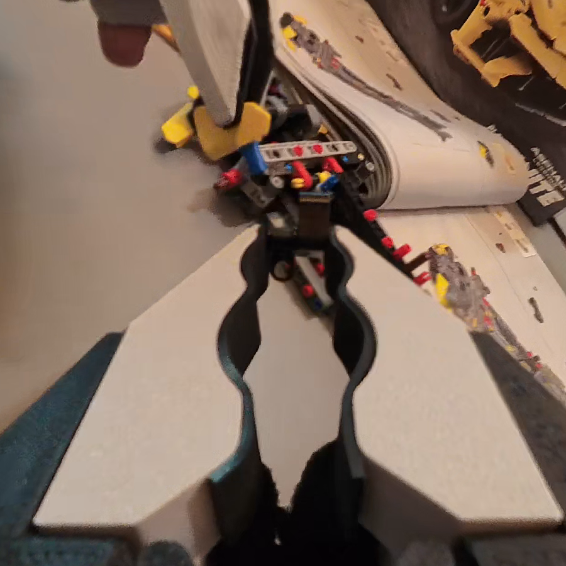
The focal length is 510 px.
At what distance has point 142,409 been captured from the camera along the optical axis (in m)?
0.080

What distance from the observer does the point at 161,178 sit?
0.771 feet

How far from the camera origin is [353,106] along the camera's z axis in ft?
1.027

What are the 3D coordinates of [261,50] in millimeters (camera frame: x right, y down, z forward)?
(-5, -62, 137)

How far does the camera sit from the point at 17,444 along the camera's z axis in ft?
0.246

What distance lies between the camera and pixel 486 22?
1.463ft

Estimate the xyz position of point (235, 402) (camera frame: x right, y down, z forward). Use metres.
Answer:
(-0.007, 0.019, 0.080)

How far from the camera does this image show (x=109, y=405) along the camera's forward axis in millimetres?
81

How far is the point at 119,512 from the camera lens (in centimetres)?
6.5

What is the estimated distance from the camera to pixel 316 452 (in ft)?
0.660

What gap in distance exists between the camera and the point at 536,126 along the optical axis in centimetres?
43.9
